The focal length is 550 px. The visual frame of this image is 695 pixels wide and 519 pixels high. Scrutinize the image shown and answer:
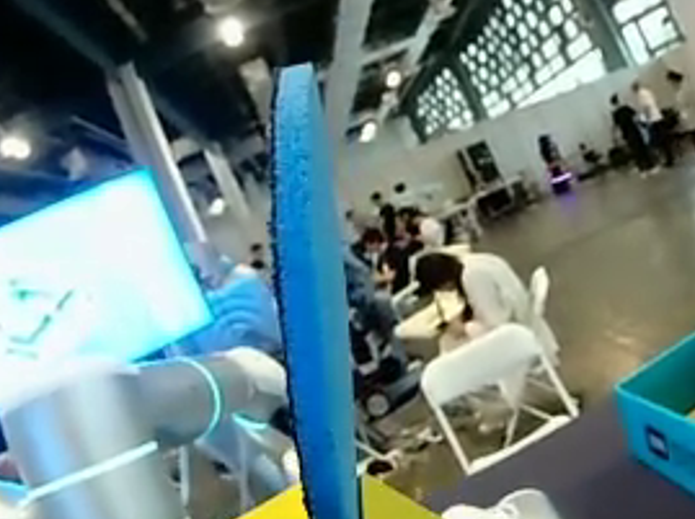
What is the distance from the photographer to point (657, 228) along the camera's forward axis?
4656 millimetres

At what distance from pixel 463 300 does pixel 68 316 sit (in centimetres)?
168.3

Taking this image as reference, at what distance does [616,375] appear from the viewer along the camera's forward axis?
2650 mm

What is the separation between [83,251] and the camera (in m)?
1.788

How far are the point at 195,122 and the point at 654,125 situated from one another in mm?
6437

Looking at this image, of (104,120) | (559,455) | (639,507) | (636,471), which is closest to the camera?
(639,507)

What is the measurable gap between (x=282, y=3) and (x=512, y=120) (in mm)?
3610

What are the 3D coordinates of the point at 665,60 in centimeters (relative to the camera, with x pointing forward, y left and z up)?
(611.7, -429.2, 272.9)

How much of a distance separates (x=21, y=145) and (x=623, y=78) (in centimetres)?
813.5

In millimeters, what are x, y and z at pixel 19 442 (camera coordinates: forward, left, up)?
(355, 259, -142)

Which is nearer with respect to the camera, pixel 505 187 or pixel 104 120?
pixel 104 120

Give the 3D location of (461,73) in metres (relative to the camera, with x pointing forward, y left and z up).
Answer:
(7.714, -1.701, 2.796)

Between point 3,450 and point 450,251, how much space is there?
2029mm

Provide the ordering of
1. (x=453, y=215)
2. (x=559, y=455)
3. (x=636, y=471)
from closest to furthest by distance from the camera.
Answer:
(x=636, y=471) < (x=559, y=455) < (x=453, y=215)

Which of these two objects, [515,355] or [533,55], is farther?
[533,55]

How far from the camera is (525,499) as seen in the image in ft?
2.199

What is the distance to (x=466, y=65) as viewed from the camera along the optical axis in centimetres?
771.6

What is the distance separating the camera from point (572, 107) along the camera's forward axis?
23.878ft

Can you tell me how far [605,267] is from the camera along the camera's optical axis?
4.408m

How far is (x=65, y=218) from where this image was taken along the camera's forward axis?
1.767m

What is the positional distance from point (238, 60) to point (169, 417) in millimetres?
7456

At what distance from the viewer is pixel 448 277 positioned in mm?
2459

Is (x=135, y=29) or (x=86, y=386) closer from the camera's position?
(x=86, y=386)
